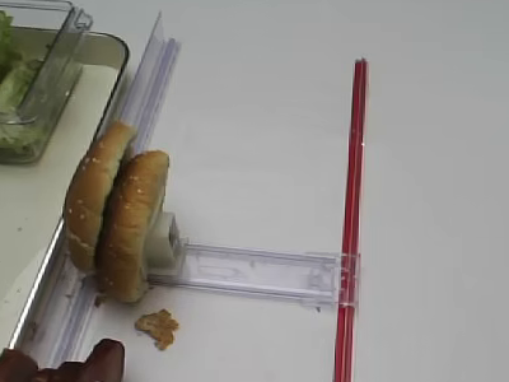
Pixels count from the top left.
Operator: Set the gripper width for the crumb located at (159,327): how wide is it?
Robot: Roughly 2.4cm.
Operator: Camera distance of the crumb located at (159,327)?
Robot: I'd estimate 37.8cm.
